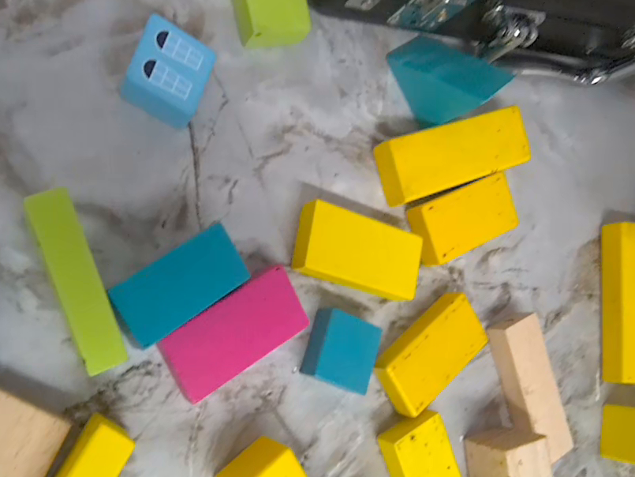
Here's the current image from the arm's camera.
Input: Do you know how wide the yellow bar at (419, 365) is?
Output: In reality, the yellow bar at (419, 365) is 3.3 cm wide.
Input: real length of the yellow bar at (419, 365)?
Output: The longest visible dimension of the yellow bar at (419, 365) is 6.1 cm.
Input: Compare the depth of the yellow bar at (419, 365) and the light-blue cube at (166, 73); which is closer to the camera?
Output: From the camera's viewpoint, the closer of the yellow bar at (419, 365) and the light-blue cube at (166, 73) is the light-blue cube.
